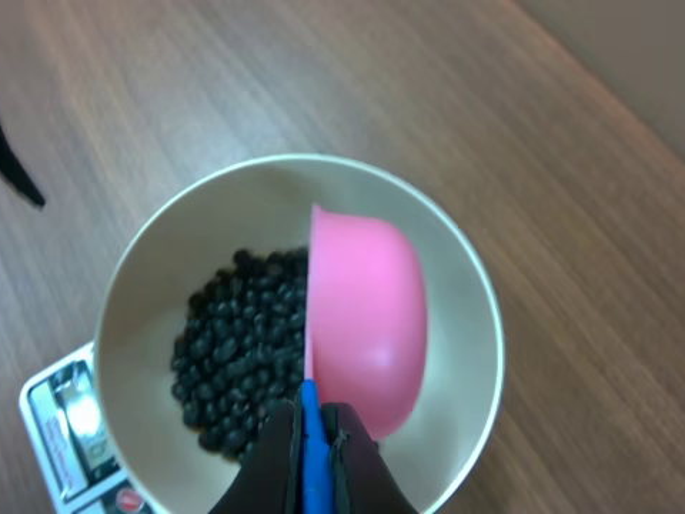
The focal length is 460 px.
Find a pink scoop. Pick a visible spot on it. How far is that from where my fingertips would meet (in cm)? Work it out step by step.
Where the fingertips would meet: at (315, 426), depth ≈ 9.5 cm
Pink scoop: at (364, 321), depth ≈ 12.8 cm
Forward = object depth − fingertip depth = 12.8 − 9.5 = 3.3 cm
Right of the fingertips ≈ 1.4 cm
Down from the fingertips ≈ -1.7 cm
Straight-line distance = √(forward² + right² + down²) = √(3.3² + 1.4² + (-1.7)²) = 4.0 cm
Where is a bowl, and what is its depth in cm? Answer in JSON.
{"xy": [457, 314], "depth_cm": 21.6}
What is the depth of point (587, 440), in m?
0.270
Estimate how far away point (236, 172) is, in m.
0.220
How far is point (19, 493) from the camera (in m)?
0.258
